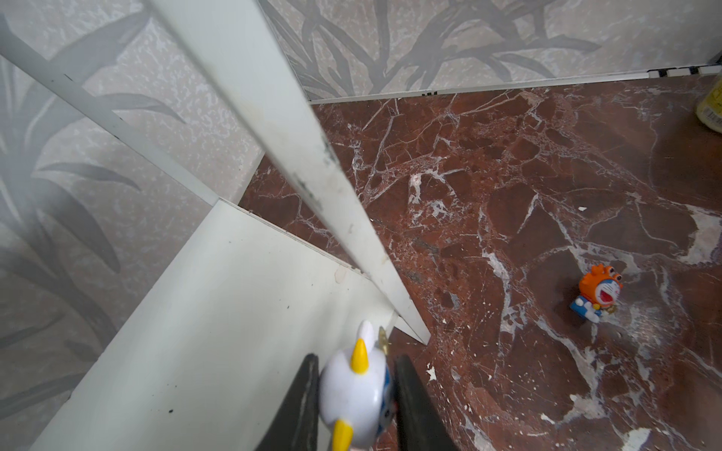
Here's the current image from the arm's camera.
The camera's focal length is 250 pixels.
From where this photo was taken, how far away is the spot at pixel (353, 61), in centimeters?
52.8 centimeters.
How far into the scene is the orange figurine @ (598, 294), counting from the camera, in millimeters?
232 millimeters.
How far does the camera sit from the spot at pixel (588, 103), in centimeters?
34.7 centimeters.
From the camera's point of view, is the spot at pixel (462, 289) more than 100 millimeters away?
Yes.
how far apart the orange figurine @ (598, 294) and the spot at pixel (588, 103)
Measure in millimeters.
263 millimeters.
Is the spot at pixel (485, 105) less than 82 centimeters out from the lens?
Yes.
